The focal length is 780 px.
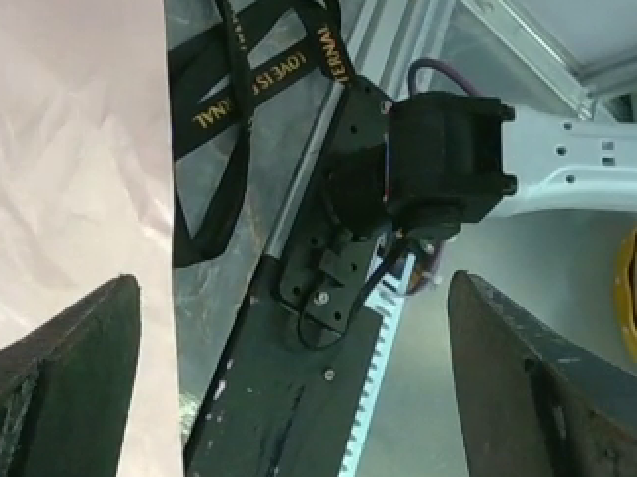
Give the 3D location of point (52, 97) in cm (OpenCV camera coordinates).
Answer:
(-15.4, -8.2, 44.0)

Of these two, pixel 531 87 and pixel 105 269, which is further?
pixel 531 87

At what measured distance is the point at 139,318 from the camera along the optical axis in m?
0.147

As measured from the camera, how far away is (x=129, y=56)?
46.9 cm

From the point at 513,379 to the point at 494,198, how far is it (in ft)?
1.203

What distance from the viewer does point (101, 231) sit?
1.493 ft

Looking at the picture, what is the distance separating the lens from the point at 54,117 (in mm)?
440

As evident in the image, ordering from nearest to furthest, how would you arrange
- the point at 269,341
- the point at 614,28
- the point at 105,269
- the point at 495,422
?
the point at 495,422 < the point at 105,269 < the point at 269,341 < the point at 614,28

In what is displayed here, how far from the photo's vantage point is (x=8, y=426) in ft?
0.271

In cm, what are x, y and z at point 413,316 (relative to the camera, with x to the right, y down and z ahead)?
(7.5, 6.1, 61.9)

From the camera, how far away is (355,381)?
22.45 inches

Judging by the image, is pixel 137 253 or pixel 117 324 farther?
pixel 137 253

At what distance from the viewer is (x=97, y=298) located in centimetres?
12.8

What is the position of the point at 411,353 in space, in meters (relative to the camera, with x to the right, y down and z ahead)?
(0.072, 0.089, 0.611)

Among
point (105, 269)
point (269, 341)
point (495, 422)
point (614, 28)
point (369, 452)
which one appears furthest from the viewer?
point (614, 28)

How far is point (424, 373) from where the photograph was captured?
61.7 cm

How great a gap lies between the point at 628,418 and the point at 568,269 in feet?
2.313

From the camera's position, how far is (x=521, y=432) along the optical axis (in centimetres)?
10.2

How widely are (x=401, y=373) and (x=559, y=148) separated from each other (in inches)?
8.73

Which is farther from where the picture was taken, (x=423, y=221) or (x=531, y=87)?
(x=531, y=87)

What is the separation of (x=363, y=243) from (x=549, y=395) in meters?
0.488

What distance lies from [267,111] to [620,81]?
0.426 m

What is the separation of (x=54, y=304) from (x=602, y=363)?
1.282ft
